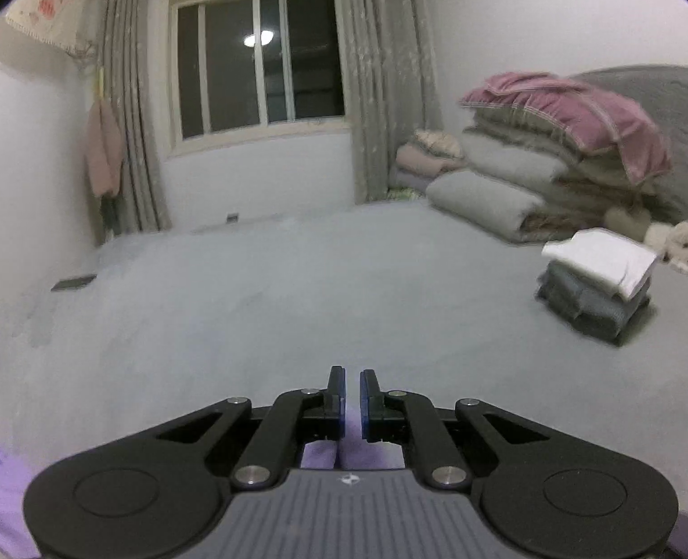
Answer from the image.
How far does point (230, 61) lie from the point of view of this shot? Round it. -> 212 cm.
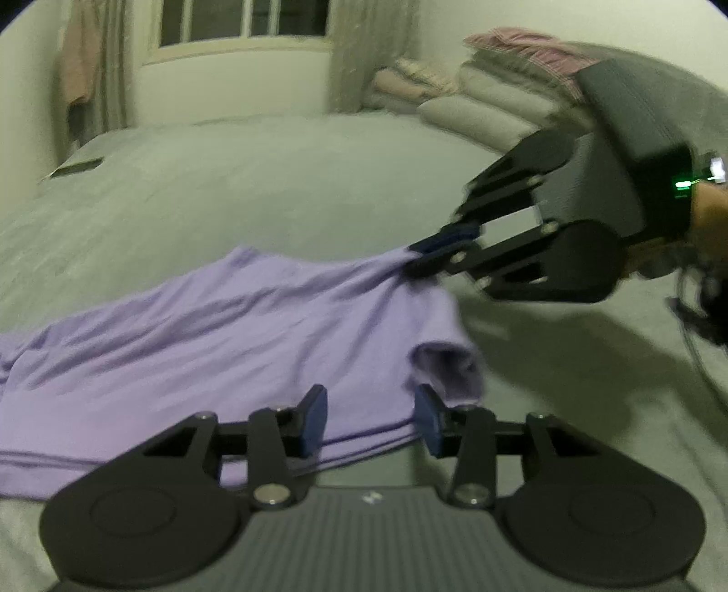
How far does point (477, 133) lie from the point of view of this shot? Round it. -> 102 cm.
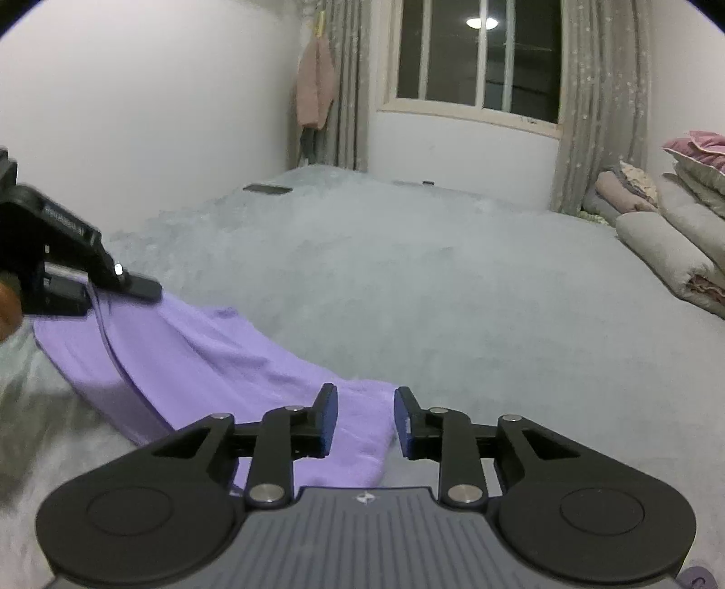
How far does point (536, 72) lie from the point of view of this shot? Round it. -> 186 cm.
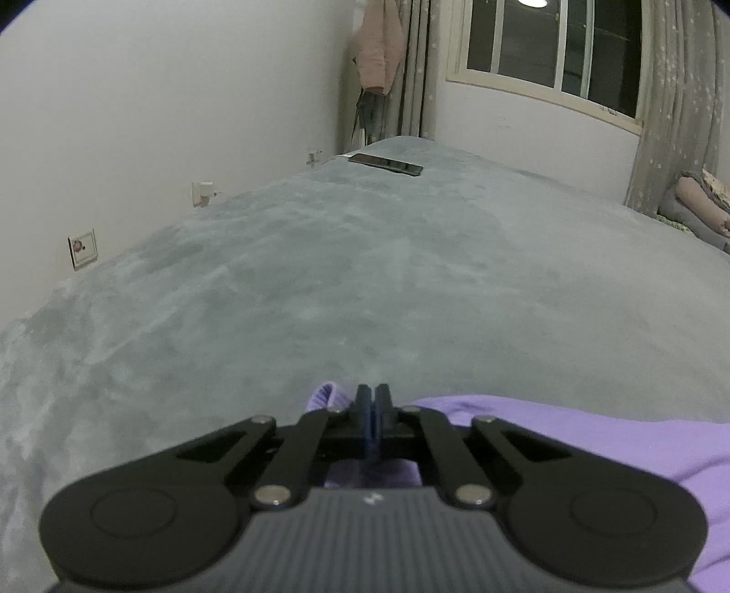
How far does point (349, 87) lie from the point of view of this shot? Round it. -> 188 cm.
